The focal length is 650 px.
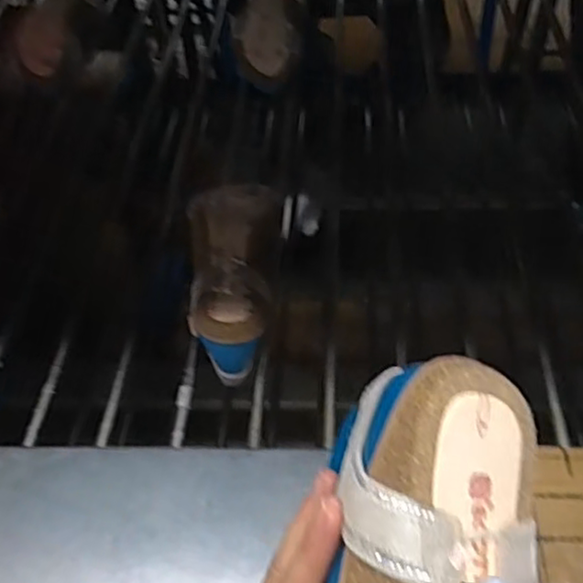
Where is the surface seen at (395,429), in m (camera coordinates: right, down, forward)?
(0.038, 0.050, 0.233)

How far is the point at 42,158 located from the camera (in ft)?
2.803

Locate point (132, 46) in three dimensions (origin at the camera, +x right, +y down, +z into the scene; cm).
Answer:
(-26.2, -40.5, 107.8)

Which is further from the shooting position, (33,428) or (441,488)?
(33,428)

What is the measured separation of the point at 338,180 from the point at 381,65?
205 mm

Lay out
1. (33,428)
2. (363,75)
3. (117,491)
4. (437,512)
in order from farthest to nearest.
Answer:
(363,75) → (33,428) → (117,491) → (437,512)

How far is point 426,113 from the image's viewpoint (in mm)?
1073

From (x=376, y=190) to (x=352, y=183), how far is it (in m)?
0.044

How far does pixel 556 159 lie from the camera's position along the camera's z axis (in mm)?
1176

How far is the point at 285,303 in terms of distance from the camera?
988 mm

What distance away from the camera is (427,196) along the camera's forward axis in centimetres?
110.2

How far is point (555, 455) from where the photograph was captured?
464 mm

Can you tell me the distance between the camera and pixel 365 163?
1127 millimetres

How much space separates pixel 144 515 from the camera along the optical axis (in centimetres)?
46.8

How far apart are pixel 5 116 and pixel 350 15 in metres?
0.560

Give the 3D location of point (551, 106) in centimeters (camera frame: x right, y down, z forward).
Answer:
(47.8, -34.0, 117.4)

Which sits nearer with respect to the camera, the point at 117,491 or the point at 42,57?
the point at 117,491

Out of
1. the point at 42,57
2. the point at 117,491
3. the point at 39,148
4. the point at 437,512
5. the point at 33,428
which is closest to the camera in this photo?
the point at 437,512

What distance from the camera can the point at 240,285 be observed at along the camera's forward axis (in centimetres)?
59.3

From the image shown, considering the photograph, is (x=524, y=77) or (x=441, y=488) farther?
(x=524, y=77)

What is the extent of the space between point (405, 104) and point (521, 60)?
27.8 centimetres

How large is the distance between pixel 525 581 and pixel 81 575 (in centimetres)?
32.6

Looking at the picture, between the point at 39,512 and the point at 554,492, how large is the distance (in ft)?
1.212
